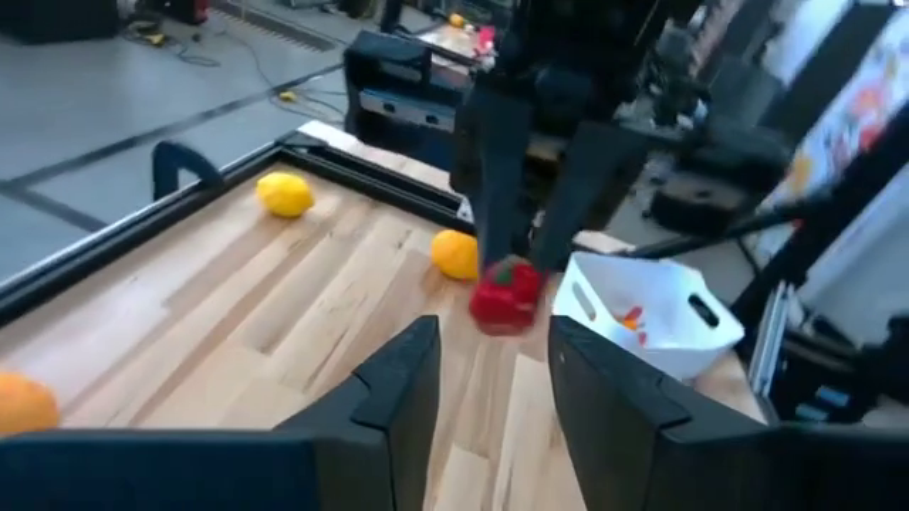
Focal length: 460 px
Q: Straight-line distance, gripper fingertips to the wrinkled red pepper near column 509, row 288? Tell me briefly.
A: Approximately 4.2 centimetres.
